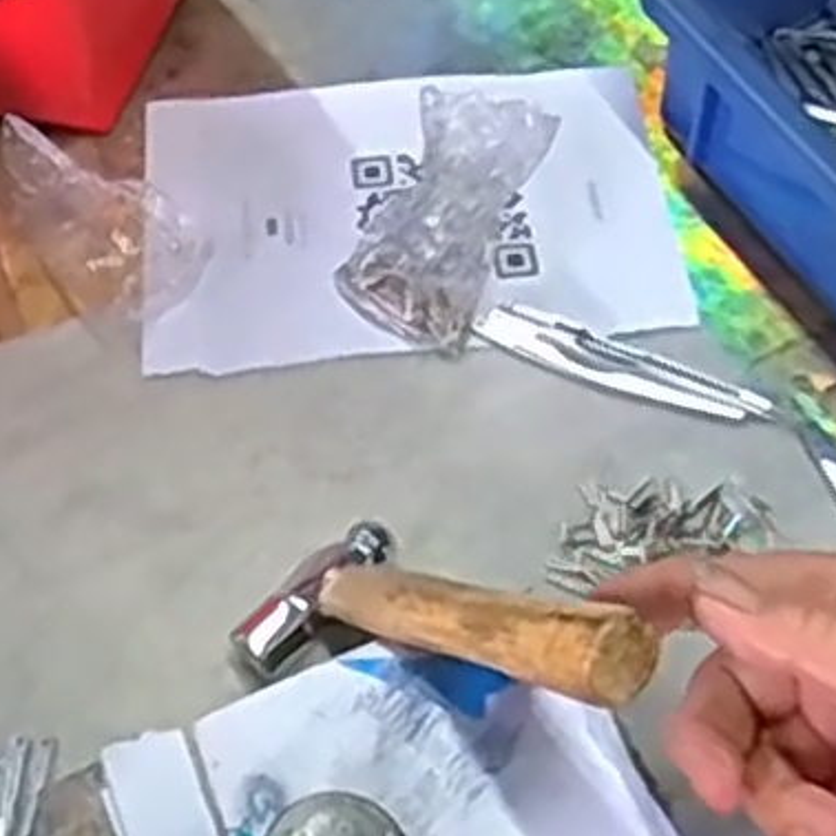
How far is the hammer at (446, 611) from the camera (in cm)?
39.4
